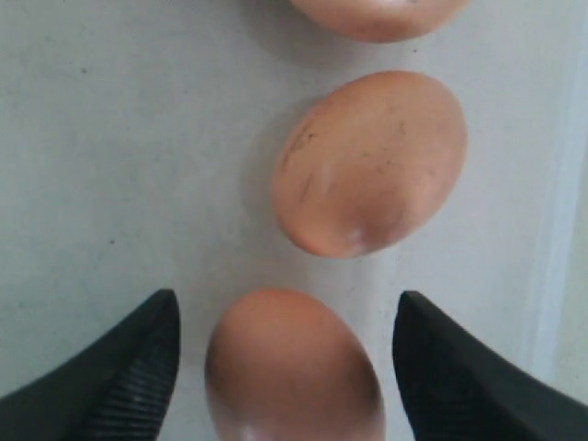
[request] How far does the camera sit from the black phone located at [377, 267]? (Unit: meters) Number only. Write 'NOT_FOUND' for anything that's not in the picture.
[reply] NOT_FOUND
[request] Point to a brown egg, then give the depth in meters. Write 'NOT_FOUND' for anything that's not in the picture.
[reply] [289, 368], 0.101 meters
[request] Tell me how far into the scene the neighbour egg located at [372, 165] sits, measured from the camera. (Unit: meters) Number only. Write 'NOT_FOUND' for anything that's not in the picture.
[reply] 0.105
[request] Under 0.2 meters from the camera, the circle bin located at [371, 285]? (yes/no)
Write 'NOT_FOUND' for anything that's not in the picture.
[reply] NOT_FOUND
